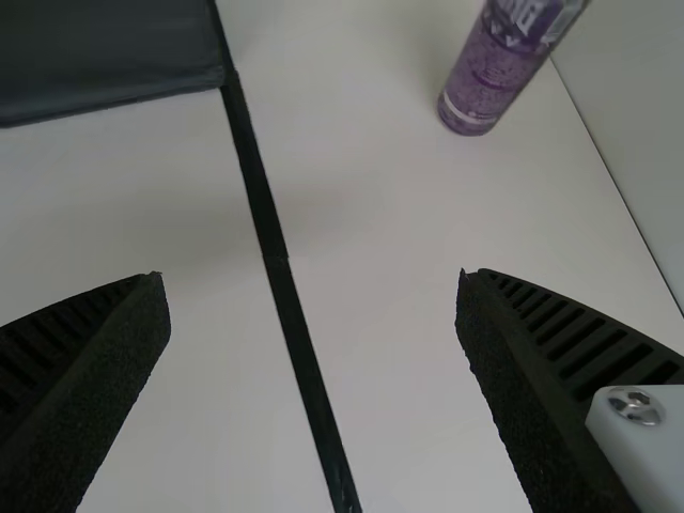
**Question:** the camera and the can seen at (x=497, y=76) less than 50 cm apart? Write 1 for yes and 0 for no.
**Answer:** 1

**Question:** Which is farther away in this picture, the spot at (x=244, y=139) or the spot at (x=509, y=338)? Tell me briefly.
**Answer:** The spot at (x=244, y=139) is further away.

**Question:** What is the distance between the camera and the spot at (x=75, y=324)? Tell me briefly.
**Answer:** Roughly 8.7 cm from the viewpoint.

